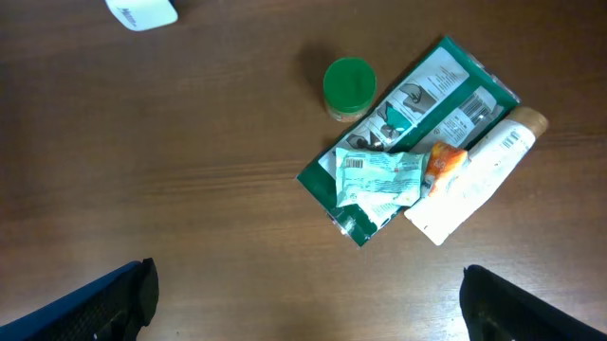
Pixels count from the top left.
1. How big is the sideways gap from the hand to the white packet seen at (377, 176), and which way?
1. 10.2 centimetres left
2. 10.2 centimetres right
2.
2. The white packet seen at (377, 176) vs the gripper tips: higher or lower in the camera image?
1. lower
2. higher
2.
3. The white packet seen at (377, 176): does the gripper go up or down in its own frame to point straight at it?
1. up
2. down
2.
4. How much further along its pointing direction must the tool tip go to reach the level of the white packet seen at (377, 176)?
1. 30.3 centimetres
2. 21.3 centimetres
1.
